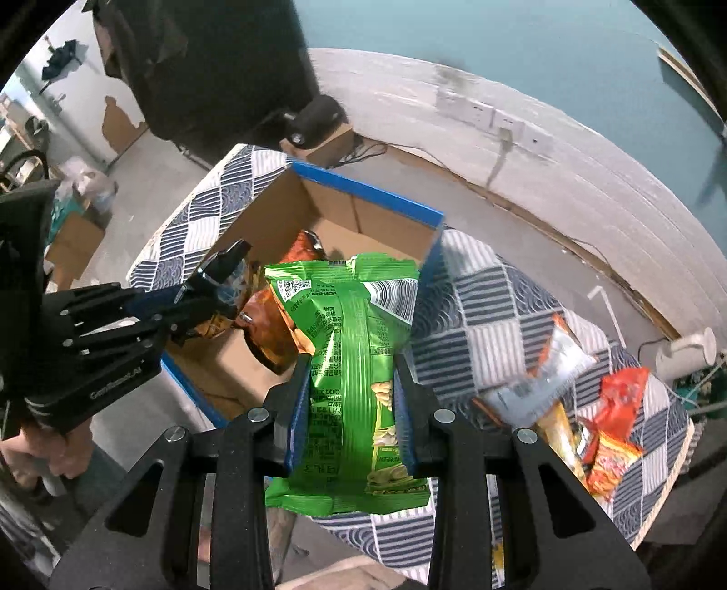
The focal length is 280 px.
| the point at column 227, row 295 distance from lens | 18.7 cm |
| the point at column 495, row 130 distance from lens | 61.1 cm |
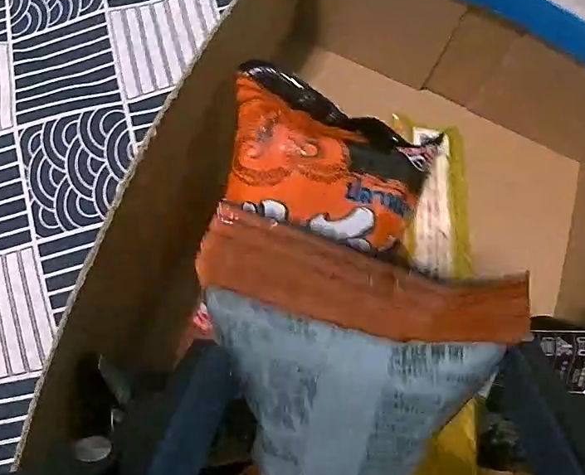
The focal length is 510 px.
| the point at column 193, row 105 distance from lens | 19.4 cm |
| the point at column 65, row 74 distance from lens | 29.8 cm |
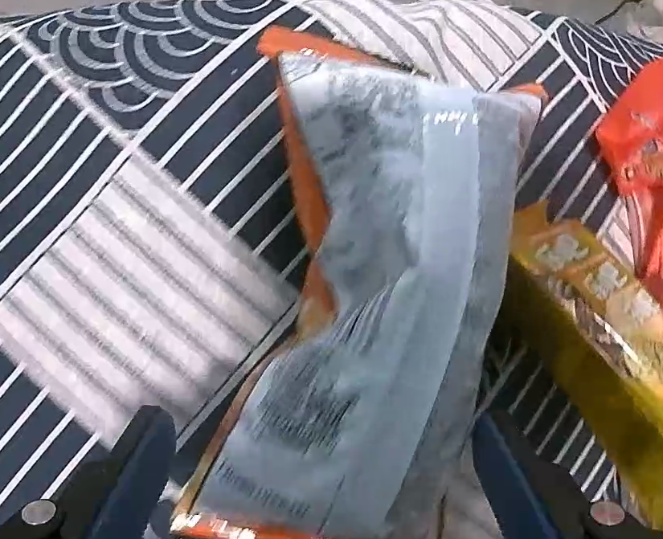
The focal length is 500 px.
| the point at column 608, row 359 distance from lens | 12.0 cm |
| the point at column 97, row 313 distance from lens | 13.9 cm |
